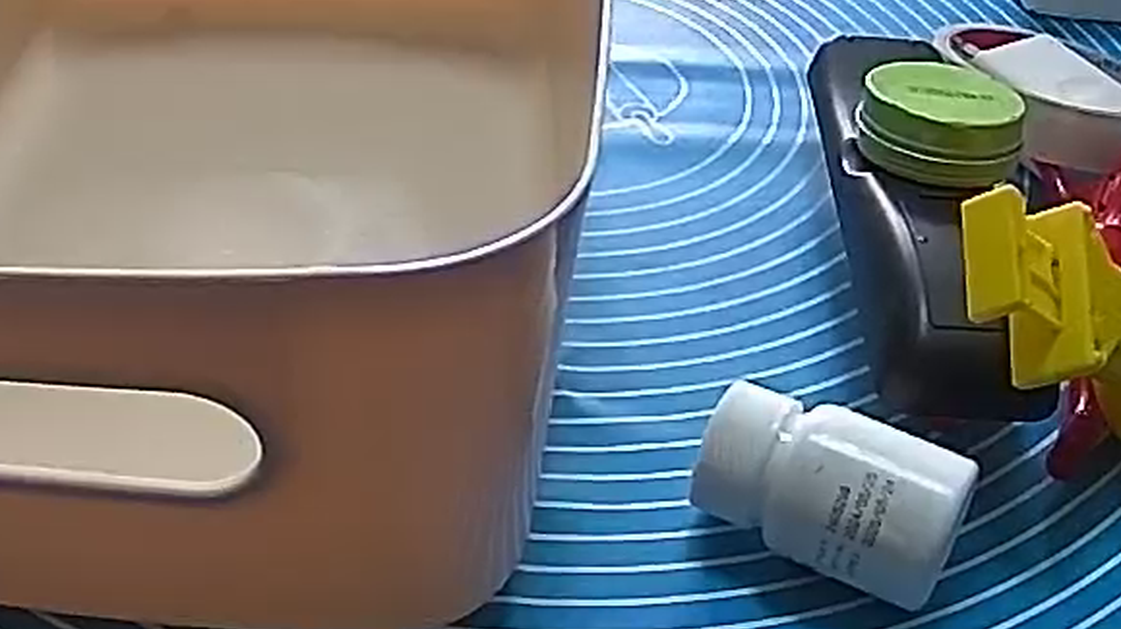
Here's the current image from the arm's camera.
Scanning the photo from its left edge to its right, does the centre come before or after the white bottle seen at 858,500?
before

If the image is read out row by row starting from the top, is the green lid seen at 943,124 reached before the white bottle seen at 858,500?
yes

